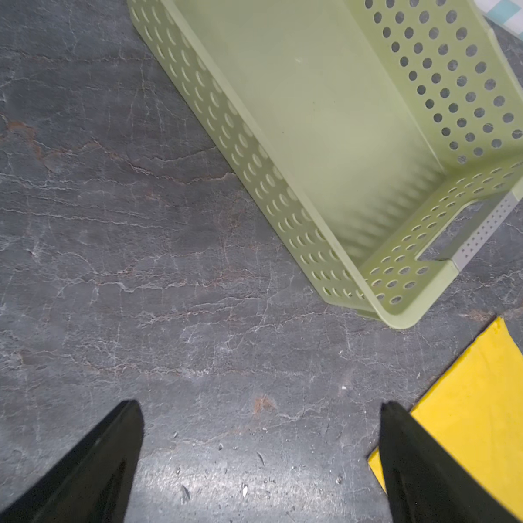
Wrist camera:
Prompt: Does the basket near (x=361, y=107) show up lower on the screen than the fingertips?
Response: No.

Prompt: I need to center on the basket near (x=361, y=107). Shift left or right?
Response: Right.

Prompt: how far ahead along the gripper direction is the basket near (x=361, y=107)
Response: Approximately 0.247 m.

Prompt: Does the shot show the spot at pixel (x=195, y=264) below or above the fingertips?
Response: Above.

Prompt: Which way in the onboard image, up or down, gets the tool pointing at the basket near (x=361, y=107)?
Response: Up.

